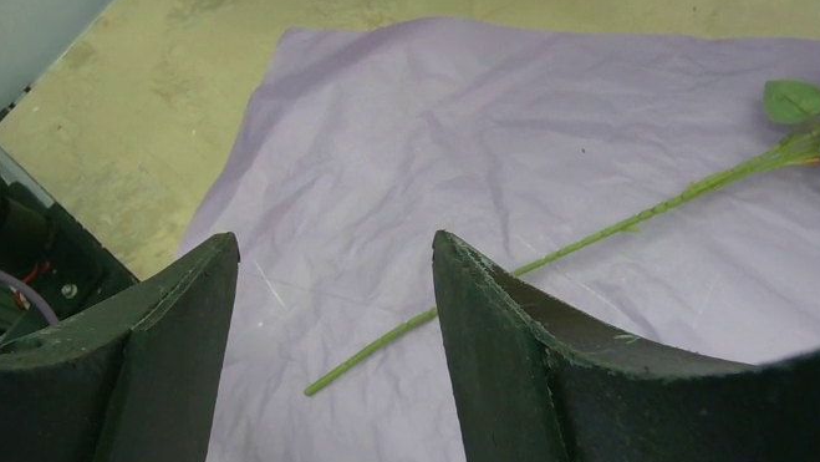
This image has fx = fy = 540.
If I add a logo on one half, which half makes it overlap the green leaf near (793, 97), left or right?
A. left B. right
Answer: B. right
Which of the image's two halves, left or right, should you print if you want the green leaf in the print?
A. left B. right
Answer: B. right
